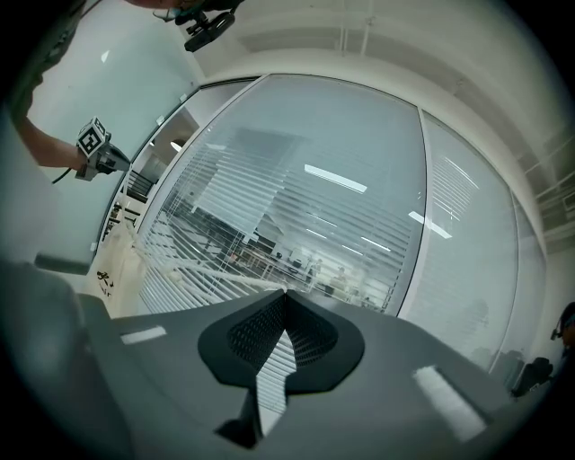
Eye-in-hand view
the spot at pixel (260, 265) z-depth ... 39.2 centimetres
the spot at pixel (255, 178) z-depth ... 47.4 centimetres
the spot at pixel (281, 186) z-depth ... 44.7 centimetres
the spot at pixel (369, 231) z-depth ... 36.2 centimetres
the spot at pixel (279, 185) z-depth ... 44.9 centimetres
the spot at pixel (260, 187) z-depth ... 46.0 centimetres
